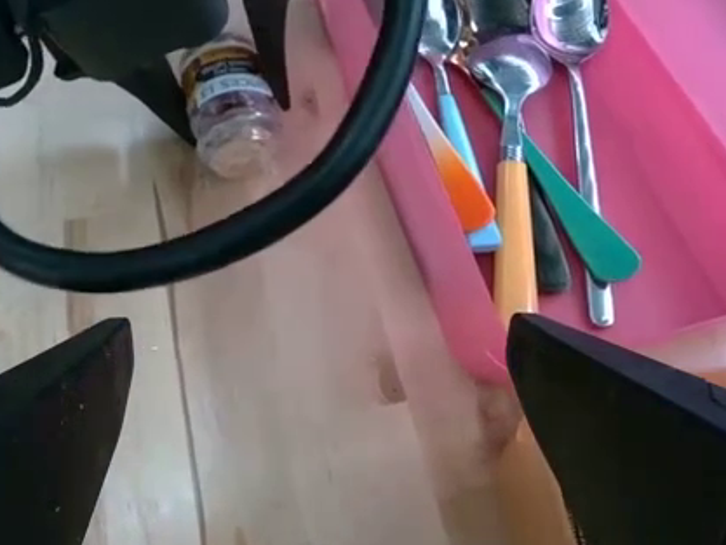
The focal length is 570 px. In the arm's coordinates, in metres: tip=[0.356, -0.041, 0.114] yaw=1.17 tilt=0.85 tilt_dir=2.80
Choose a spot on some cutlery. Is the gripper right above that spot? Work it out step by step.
Cutlery: pixel (568, 0)
Going straight down, the gripper lands at: (328, 448)
Gap right in the picture ≈ 0.130 m
Gap up in the picture ≈ 0.215 m
Picture right, in the arm's axes = (cos(yaw), sin(yaw)) = (cos(1.17), sin(1.17)) = (0.390, 0.921)
Picture up, in the arm's axes = (-sin(yaw), cos(yaw)) = (-0.921, 0.390)
Move = gap right × picture right + gap up × picture up = 0.130 × (0.390, 0.921) + 0.215 × (-0.921, 0.390) = (-0.147, 0.204) m
Target = tip + move = (0.356, -0.041) + (-0.147, 0.204) = (0.209, 0.163) m
Length of the move = √((-0.147)² + 0.204²) = 0.251 m
Lined up (within 0.02 m)? 0.251 ≥ 0.02, so no
